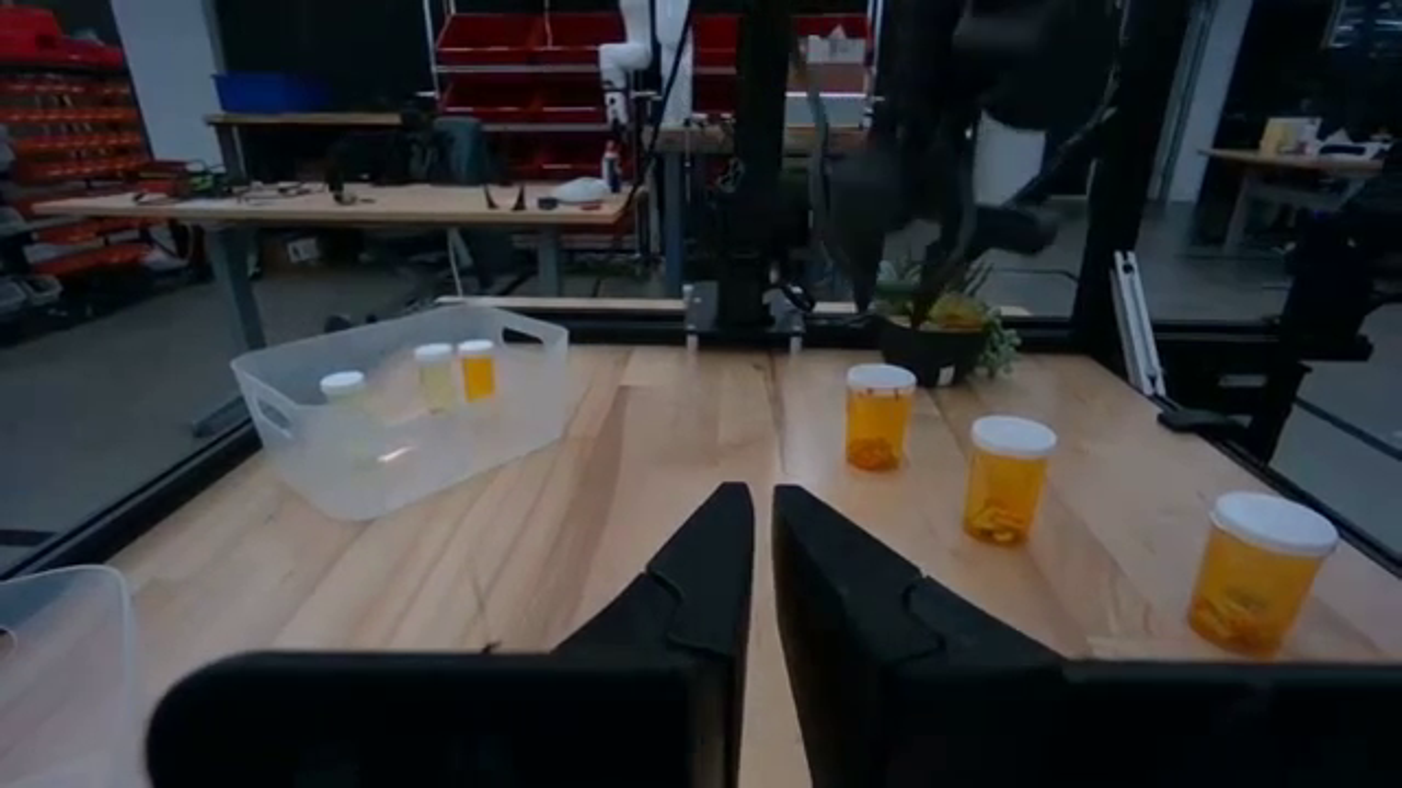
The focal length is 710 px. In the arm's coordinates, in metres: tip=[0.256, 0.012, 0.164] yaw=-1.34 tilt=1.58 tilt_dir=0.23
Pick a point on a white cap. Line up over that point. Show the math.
White cap: at (1267, 522)
Going straight down, the gripper lands: below the picture
Error right in the picture ~ 0.251 m
Error up in the picture ~ 0.192 m
Picture right, in the arm's axes = (cos(yaw), sin(yaw)) = (cos(-1.34), sin(-1.34)) = (0.229, -0.973)
Picture up, in the arm's axes = (-sin(yaw), cos(yaw)) = (0.973, 0.229)
Move = error right * picture right + error up * picture up = 0.251 * (0.229, -0.973) + 0.192 * (0.973, 0.229) = (0.244, -0.200) m
New position = tip + move = (0.256, 0.012) + (0.244, -0.200) = (0.500, -0.188) m
Distance to move = sqrt(0.244**2 + (-0.200)**2) = 0.315 m
Lined up before moving (within 0.02 m)? 0.315 >= 0.02, so no
